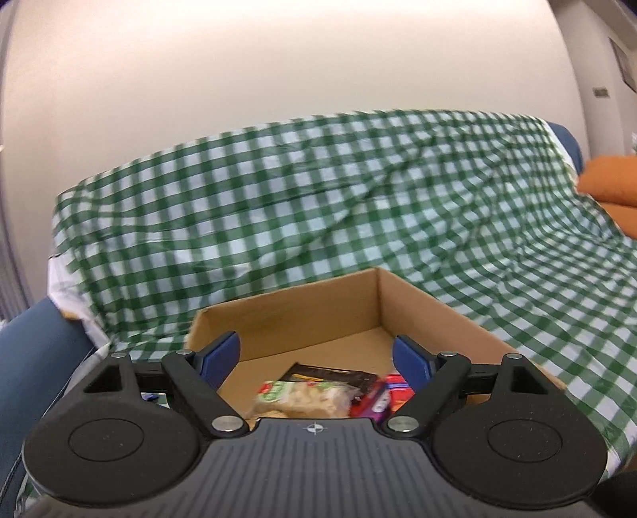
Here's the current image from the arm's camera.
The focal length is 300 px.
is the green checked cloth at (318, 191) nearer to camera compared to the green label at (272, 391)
No
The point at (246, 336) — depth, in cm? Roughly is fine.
The point at (246, 336) sits about 43 cm away.
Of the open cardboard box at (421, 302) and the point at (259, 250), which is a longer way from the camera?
That's the point at (259, 250).
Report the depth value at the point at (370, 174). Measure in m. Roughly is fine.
I'd say 0.70 m.
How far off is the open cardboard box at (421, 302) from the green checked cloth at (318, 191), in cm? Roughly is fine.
My estimate is 42 cm.
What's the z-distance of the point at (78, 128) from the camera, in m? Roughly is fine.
The depth is 0.62 m.
